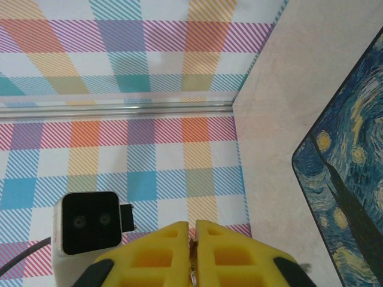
how far away is the spot at pixel (372, 268) from the camera in this shot
a: 9 cm
b: 16 cm
=> b
What distance separates the spot at pixel (224, 40) from the camera?
a: 80 cm
b: 51 cm
=> b
the depth at the spot at pixel (334, 193)?
a: 38 cm
b: 19 cm
=> b
Of the spot at pixel (48, 82) and the spot at pixel (269, 197), which one is farther from the camera?
a: the spot at pixel (269, 197)
b: the spot at pixel (48, 82)
=> b
What is the depth value of the spot at pixel (134, 113)?
a: 37 cm
b: 77 cm
=> b
